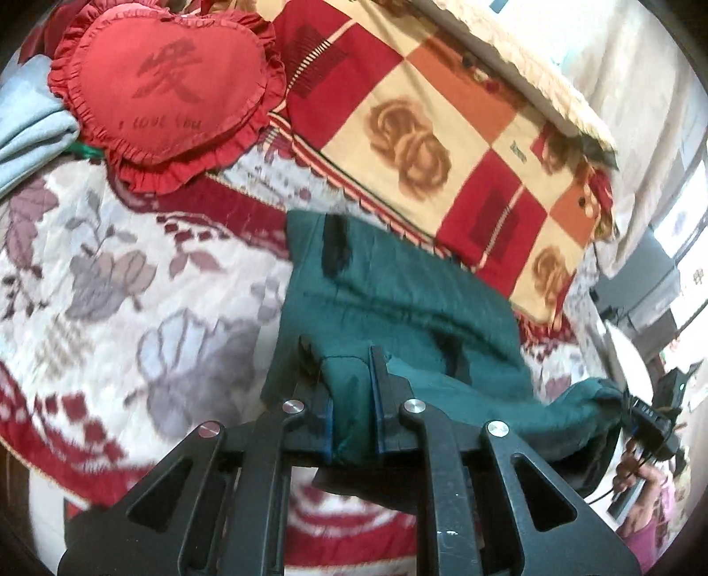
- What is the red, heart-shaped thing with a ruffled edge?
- It is a cushion.
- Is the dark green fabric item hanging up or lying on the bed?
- It is lying on the bed.
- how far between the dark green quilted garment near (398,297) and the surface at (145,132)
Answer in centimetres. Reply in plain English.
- ~43 centimetres
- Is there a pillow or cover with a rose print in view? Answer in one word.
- Yes
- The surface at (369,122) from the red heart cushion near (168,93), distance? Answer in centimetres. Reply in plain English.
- Roughly 36 centimetres in a straight line.
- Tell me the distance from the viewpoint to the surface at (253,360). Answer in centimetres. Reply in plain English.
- Approximately 25 centimetres.
